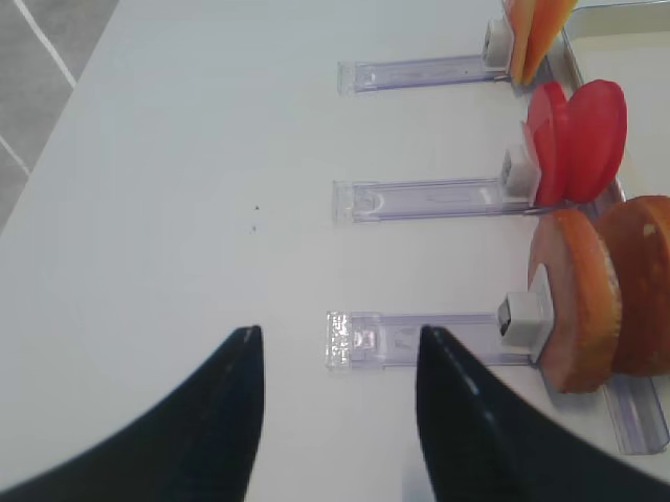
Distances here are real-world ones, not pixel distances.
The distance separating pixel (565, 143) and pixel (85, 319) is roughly 13.6 in.
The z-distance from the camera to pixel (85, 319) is 14.6 in.
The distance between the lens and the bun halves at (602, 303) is 9.0 in.
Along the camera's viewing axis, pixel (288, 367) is 13.0 in out.
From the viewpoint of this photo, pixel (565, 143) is 12.4 in away.
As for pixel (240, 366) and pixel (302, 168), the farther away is pixel (302, 168).
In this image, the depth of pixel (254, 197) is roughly 16.4 in.
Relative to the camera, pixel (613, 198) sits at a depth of 14.1 in.
